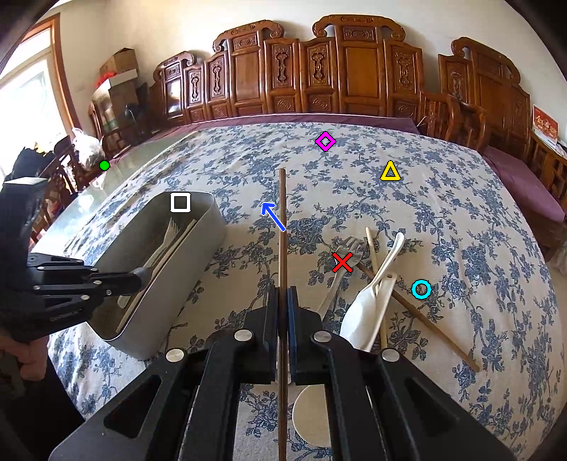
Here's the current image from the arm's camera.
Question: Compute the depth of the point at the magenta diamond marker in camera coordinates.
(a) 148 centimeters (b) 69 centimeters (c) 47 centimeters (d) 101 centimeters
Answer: (c)

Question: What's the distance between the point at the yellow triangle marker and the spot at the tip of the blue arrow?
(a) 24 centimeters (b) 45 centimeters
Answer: (a)

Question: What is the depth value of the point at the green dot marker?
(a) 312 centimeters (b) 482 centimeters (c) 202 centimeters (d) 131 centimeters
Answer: (d)

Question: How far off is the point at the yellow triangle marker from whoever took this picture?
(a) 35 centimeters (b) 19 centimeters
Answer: (a)

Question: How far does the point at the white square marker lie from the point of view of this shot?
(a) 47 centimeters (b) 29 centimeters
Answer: (b)

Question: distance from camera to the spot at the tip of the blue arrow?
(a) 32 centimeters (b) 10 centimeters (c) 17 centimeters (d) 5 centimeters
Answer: (a)

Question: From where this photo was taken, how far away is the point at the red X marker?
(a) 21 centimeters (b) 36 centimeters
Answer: (a)

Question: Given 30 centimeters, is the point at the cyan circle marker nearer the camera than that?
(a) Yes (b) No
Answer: (a)

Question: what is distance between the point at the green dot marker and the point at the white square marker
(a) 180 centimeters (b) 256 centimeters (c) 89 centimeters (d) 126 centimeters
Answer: (a)

